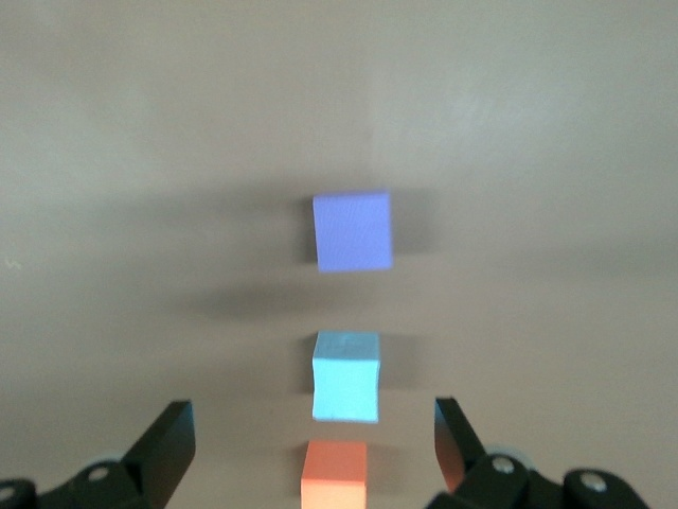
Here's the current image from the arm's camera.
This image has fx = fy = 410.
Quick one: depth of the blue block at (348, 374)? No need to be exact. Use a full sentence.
Along the camera's viewing axis, the blue block at (348, 374) is 359 millimetres out.
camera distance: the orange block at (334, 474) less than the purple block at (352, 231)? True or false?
false
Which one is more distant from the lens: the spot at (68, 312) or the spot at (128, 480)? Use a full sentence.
Between the spot at (68, 312) and the spot at (128, 480), the greater distance from the camera belongs to the spot at (68, 312).
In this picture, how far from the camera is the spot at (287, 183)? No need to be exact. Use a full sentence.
The spot at (287, 183) appears at a camera distance of 381 millimetres.
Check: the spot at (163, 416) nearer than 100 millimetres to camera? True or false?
false
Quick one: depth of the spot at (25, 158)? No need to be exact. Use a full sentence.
Seen from the camera, the spot at (25, 158) lies at a depth of 390 millimetres.
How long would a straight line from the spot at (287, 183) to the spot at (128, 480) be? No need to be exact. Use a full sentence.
The direct distance between the spot at (287, 183) and the spot at (128, 480) works out to 307 millimetres.
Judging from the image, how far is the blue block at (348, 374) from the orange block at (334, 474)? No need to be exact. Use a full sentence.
The straight-line distance between the blue block at (348, 374) and the orange block at (334, 474) is 119 millimetres.
